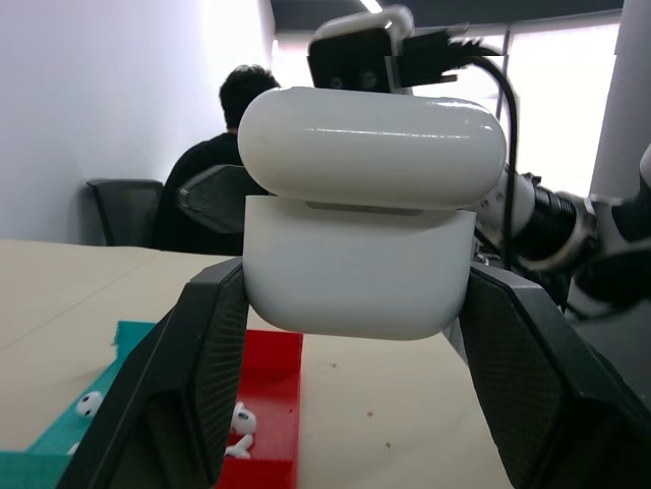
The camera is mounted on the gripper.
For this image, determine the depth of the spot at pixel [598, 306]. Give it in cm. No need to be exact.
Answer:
31 centimeters
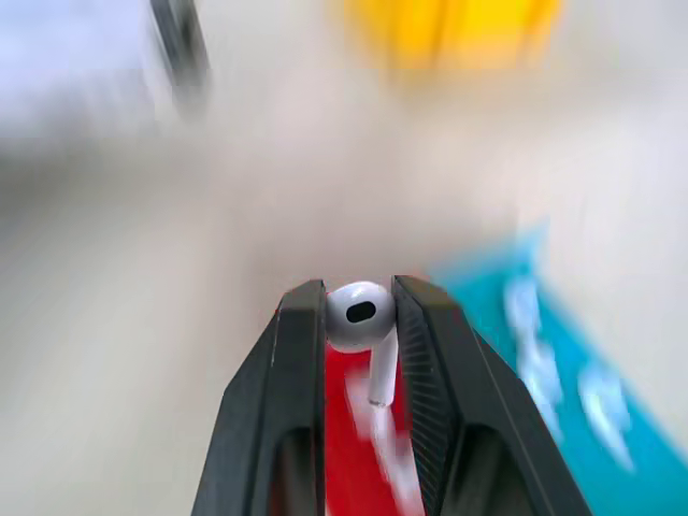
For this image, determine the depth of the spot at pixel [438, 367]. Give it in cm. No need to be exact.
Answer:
7 centimeters
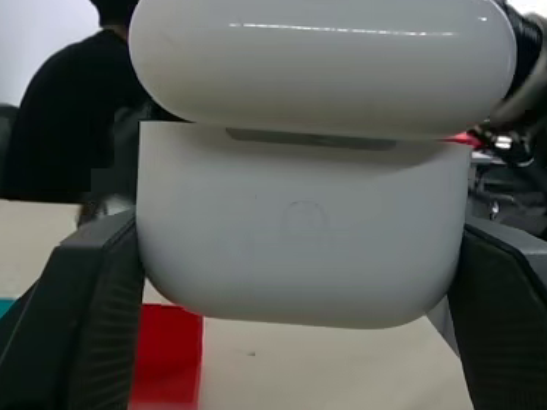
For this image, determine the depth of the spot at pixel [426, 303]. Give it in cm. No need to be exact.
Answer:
9 centimeters
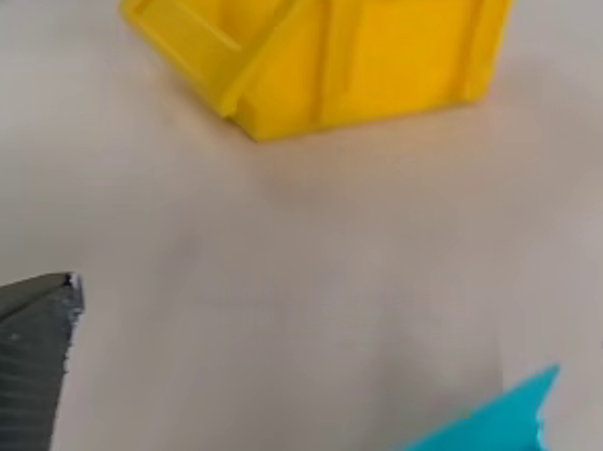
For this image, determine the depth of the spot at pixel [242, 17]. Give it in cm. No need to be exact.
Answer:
46 centimeters
